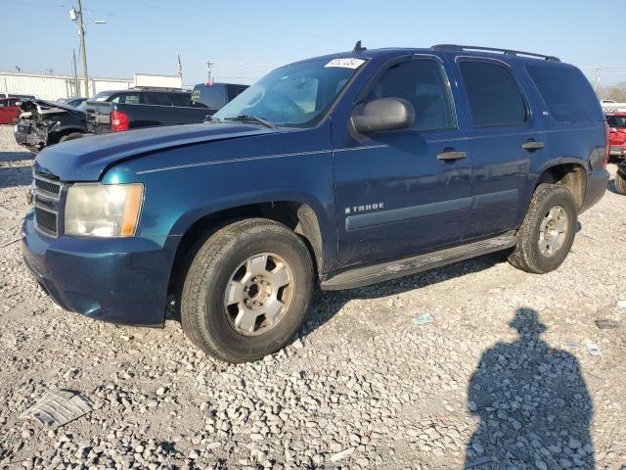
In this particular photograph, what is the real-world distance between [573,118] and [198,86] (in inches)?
393

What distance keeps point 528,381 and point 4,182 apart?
9465 millimetres

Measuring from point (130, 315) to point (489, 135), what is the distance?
3.03 meters

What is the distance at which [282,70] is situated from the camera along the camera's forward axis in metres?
4.13

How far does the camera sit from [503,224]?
168 inches

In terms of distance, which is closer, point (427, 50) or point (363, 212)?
point (363, 212)

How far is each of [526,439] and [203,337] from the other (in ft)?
5.88

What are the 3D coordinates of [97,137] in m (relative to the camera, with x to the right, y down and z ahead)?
(-1.45, -0.65, 3.21)

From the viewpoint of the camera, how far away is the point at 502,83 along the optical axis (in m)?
4.22

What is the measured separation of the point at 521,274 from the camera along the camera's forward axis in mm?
4754

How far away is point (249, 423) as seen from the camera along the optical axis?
246 centimetres

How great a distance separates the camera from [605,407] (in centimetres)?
264

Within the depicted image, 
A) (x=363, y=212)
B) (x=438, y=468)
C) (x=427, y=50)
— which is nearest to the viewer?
(x=438, y=468)

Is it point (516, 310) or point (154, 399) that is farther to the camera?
point (516, 310)

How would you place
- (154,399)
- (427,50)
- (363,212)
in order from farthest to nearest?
1. (427,50)
2. (363,212)
3. (154,399)

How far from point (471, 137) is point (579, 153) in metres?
1.64

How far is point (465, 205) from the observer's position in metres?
3.80

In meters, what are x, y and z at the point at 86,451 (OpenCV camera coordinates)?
(-1.05, 1.01, 2.22)

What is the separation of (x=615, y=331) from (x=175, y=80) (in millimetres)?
40335

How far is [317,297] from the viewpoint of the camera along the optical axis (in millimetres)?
4074

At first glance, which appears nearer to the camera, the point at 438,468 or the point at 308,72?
the point at 438,468

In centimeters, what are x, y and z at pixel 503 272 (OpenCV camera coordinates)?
(192, 38, 481)

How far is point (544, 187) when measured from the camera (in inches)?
179
